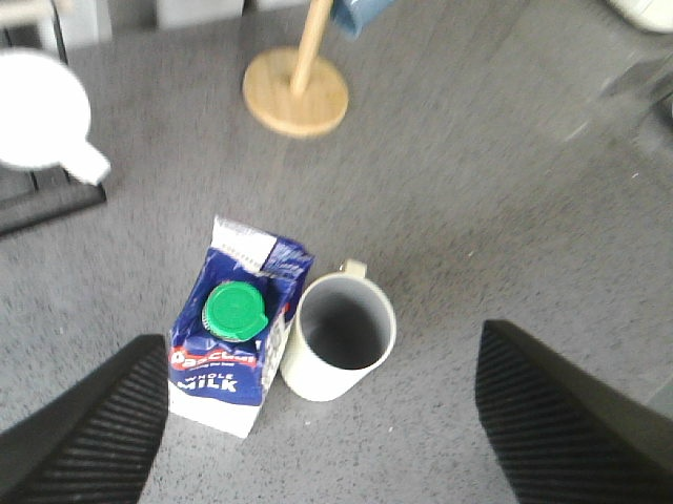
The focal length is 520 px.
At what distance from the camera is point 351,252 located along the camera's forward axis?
0.564 meters

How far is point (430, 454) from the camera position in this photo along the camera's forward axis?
0.475m

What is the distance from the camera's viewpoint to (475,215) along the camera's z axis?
63.9 cm

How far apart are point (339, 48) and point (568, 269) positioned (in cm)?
41.7

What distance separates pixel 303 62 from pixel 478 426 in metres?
0.438

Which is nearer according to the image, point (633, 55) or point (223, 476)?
point (223, 476)

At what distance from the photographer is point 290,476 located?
43.5 cm

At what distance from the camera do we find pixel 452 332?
1.796ft

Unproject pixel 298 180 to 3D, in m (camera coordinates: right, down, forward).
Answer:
(-0.044, -0.058, 0.592)

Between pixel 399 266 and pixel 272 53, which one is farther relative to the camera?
pixel 272 53

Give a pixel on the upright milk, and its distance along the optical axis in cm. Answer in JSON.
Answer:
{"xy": [238, 337], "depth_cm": 28.6}

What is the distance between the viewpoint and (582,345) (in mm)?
582

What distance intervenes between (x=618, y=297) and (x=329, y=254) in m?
0.362

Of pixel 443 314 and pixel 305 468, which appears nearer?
pixel 305 468

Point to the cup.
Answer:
[339, 335]

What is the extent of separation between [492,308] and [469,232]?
0.097 m

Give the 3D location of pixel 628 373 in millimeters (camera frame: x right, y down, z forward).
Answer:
(323, 158, 579)

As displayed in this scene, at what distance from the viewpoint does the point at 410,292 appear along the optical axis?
1.834 feet

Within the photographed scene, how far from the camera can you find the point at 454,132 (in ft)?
2.305
